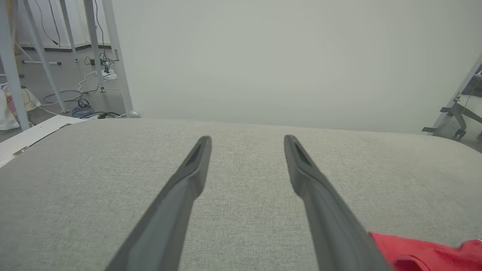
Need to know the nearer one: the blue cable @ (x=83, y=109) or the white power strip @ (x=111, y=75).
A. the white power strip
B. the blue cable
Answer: B. the blue cable
